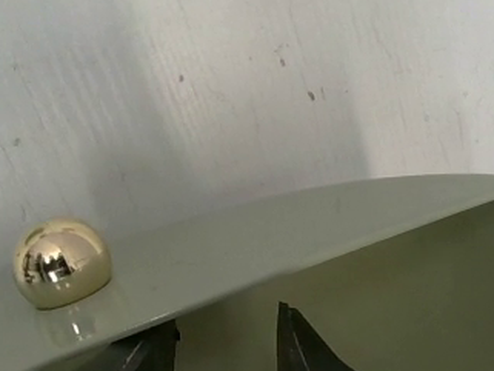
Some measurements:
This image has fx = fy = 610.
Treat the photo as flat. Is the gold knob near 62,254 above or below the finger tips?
above

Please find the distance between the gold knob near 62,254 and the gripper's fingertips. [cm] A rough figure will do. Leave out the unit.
4

